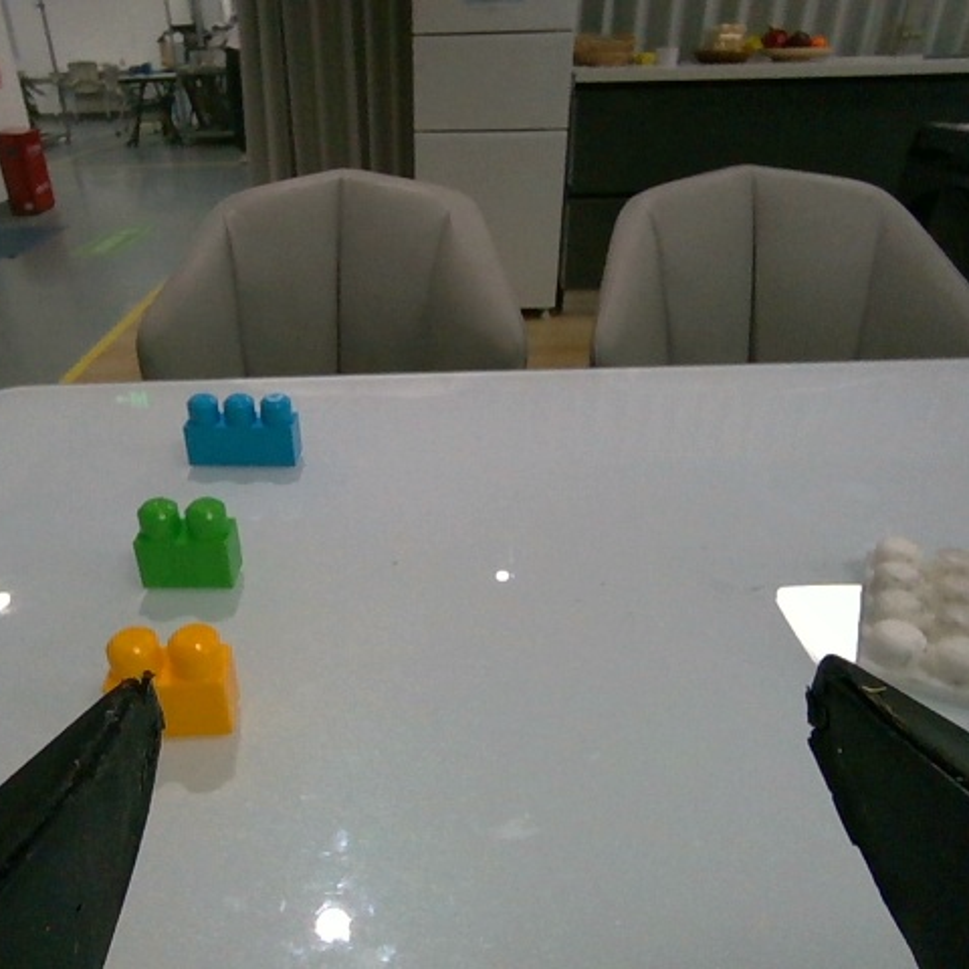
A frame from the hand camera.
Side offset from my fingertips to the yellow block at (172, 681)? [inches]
4.7 to the left
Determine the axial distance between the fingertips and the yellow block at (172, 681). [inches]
9.2
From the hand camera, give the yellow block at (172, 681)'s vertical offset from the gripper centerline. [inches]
8.7 down
